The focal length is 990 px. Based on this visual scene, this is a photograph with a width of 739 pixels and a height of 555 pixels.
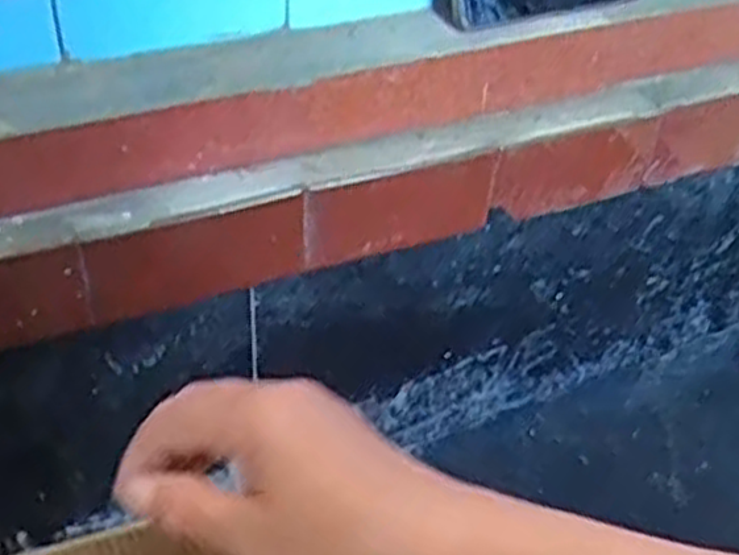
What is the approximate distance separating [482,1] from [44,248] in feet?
1.067

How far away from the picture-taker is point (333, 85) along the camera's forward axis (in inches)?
25.15

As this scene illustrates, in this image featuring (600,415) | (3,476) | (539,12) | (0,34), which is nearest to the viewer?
(0,34)

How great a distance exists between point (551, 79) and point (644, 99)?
78 millimetres

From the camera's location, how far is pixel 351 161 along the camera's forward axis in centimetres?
66.3

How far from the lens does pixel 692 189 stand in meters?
0.858

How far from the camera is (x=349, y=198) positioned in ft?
2.200

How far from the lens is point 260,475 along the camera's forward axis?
0.333m

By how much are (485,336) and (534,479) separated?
0.187m

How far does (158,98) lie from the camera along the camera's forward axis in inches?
23.92

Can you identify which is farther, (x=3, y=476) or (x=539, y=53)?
(x=3, y=476)

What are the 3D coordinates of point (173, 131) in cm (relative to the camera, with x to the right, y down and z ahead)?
(-12.0, -9.0, 61.7)

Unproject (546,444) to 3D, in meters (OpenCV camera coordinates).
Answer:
(0.180, 0.170, 0.997)

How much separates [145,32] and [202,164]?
8.7cm

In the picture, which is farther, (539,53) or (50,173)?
(539,53)

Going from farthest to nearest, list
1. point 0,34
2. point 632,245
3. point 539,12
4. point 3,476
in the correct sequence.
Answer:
point 632,245, point 3,476, point 539,12, point 0,34

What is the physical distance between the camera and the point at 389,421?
913 mm

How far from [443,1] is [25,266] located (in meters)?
0.318

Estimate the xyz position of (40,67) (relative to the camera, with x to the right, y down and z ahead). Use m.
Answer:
(-0.196, -0.125, 0.603)

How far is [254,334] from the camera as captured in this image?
2.531 ft

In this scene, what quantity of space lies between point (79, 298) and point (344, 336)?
248mm

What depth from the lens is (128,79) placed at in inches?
24.18

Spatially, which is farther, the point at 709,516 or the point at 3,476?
the point at 709,516
